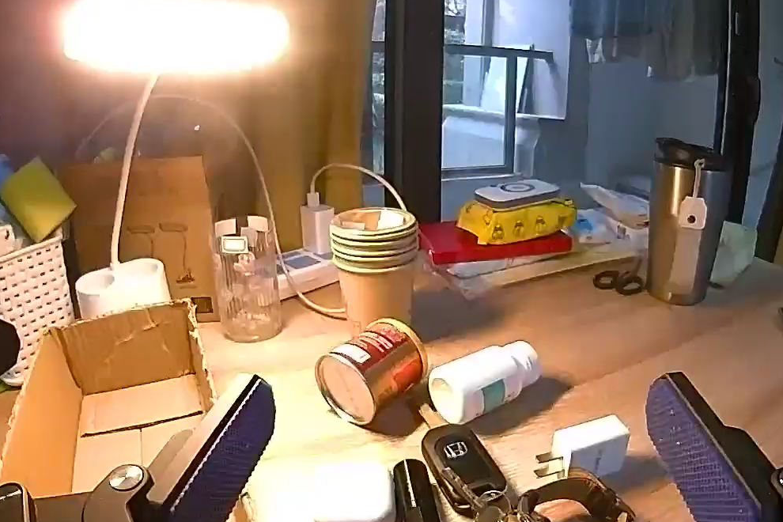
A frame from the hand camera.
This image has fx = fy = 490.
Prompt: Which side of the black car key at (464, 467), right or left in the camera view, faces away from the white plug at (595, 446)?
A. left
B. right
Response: A.

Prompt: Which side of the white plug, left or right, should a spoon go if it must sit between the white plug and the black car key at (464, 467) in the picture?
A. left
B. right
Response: A.

